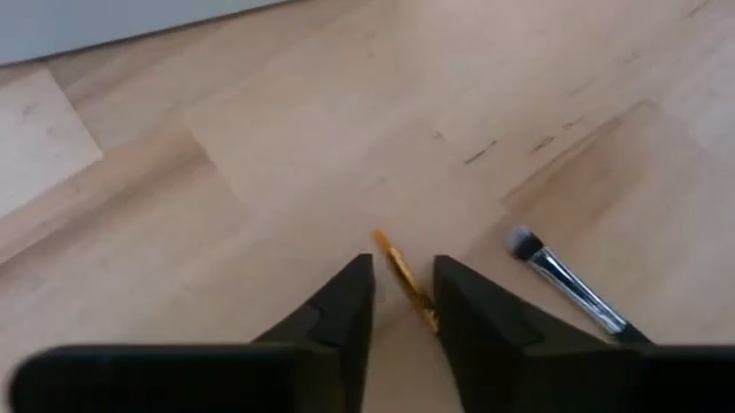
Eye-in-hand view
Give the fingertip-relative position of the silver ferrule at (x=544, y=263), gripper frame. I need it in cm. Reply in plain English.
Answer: 4.2 cm right, 0.2 cm up and 0.3 cm forward, relative to the hand.
